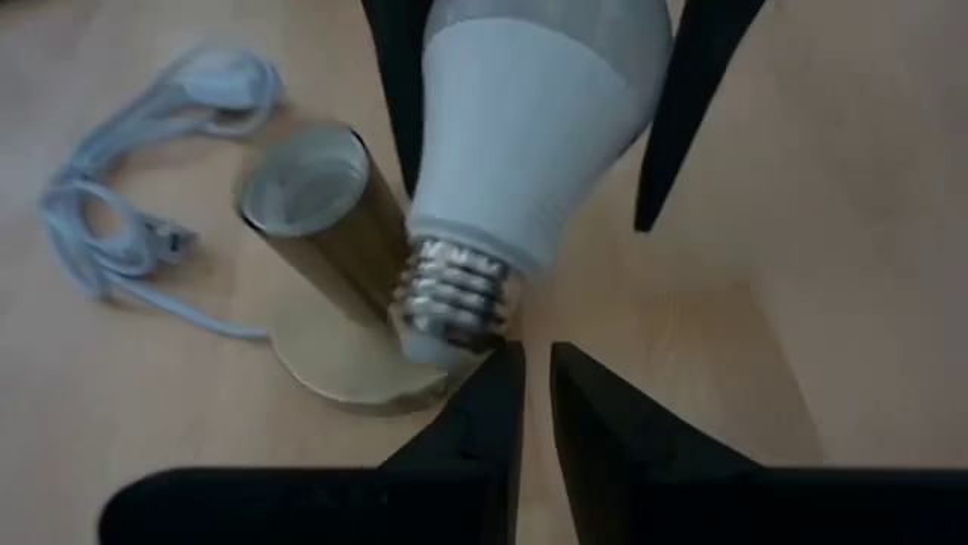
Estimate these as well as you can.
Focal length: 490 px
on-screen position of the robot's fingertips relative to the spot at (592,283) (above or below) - below
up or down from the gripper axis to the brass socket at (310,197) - up
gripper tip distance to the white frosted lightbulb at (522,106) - 54 millimeters
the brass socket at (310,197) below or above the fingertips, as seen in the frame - above
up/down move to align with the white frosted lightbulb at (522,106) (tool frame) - up: 54 millimeters
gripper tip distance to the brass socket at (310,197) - 85 millimeters
